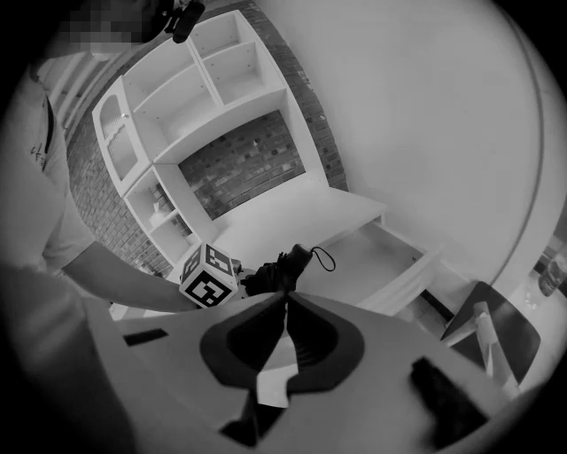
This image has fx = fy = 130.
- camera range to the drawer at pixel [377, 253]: 35.4 cm
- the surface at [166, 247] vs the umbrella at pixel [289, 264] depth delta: 39.1 cm
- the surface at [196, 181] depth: 78.1 cm
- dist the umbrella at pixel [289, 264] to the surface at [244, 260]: 22.8 cm
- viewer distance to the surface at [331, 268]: 39.0 cm
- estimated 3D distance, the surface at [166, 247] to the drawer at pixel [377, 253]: 102.5 cm
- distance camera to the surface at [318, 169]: 61.9 cm
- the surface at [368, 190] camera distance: 77.8 cm
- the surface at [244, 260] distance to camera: 41.5 cm
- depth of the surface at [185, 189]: 64.2 cm
